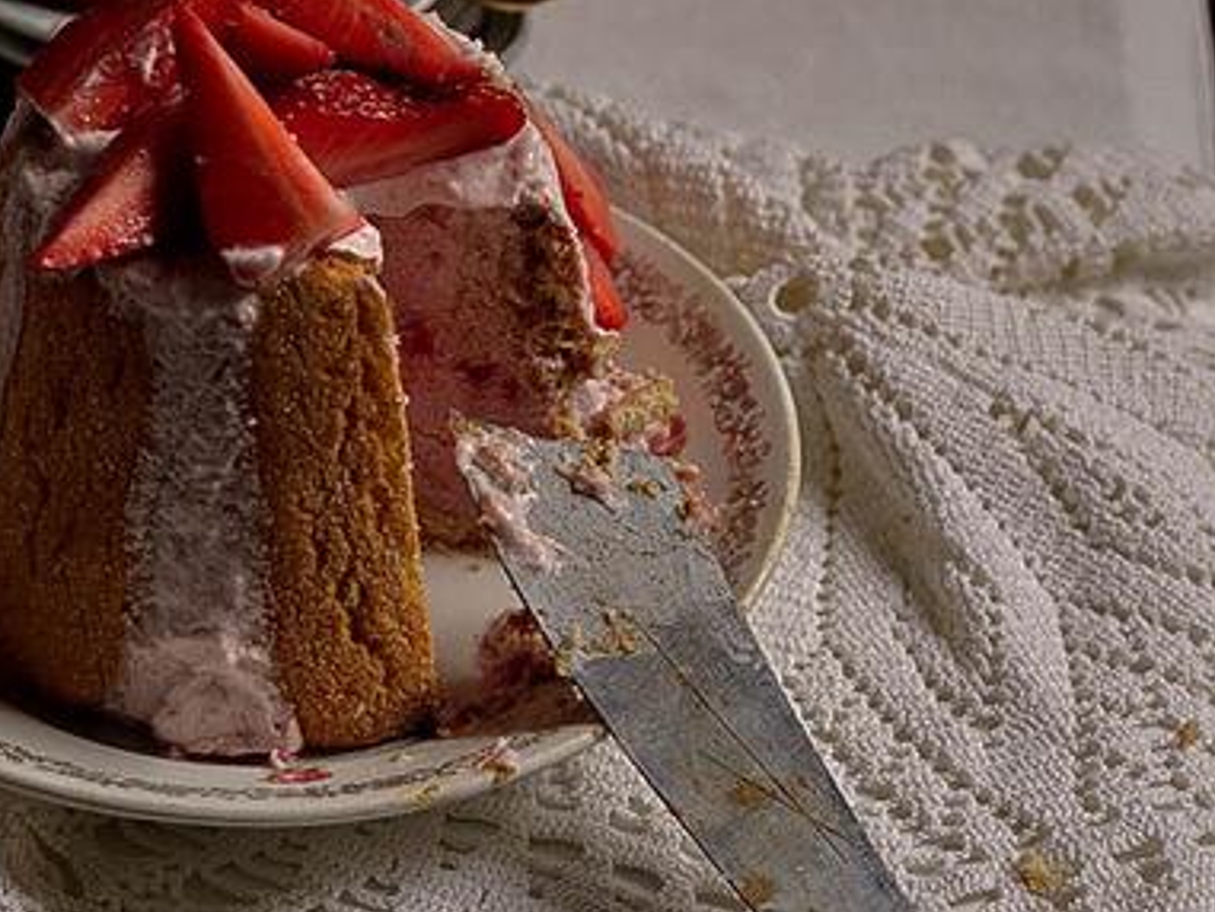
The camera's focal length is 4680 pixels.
How far back from the lens is the sliced strawberry seen at (250, 167)? -> approximately 78.6 cm
what is distance between the sliced strawberry seen at (250, 167) and pixel (119, 457) -> approximately 5.6 cm
Estimate how far from the lens pixel (999, 853) is. -> approximately 79.5 cm
For this image, determine the depth of pixel (180, 247). -> approximately 79.0 cm
How far back from the lens is pixel (505, 476)? -> approximately 82.2 cm
What's the depth of pixel (119, 457) in this frame? -> approximately 79.8 cm
